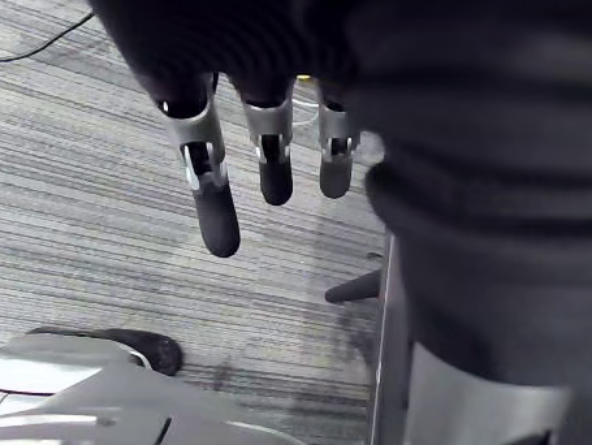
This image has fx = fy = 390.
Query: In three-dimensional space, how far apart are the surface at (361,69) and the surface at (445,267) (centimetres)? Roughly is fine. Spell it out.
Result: Three centimetres
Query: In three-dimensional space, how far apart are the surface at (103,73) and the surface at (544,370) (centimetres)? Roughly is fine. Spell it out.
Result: Sixty-seven centimetres
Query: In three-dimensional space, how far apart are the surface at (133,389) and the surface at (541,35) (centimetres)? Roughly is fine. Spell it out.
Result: Twenty-seven centimetres
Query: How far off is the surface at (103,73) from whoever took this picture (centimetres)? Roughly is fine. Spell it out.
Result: Sixty centimetres
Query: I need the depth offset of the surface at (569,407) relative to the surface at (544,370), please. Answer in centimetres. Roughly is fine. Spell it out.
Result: Fourteen centimetres
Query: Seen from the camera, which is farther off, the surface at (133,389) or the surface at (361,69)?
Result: The surface at (133,389)
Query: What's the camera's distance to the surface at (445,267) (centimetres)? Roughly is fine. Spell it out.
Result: Six centimetres
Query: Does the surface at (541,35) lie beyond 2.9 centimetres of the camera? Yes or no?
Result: Yes
